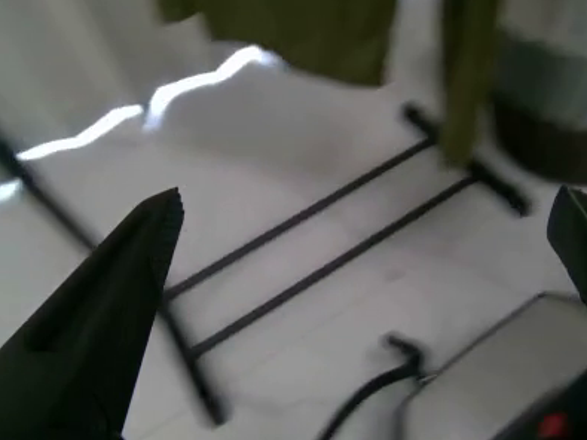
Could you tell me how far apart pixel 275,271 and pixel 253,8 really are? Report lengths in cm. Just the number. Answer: 53.8
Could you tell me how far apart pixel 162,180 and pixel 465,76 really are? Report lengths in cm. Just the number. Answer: 82.6
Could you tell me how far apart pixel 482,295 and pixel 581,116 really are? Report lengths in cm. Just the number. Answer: 37.9
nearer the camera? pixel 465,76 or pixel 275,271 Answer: pixel 465,76
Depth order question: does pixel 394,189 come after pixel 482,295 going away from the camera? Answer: yes
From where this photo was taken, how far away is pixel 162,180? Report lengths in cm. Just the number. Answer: 118.8
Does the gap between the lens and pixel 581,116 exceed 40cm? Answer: yes
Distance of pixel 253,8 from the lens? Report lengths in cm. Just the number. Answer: 60.4
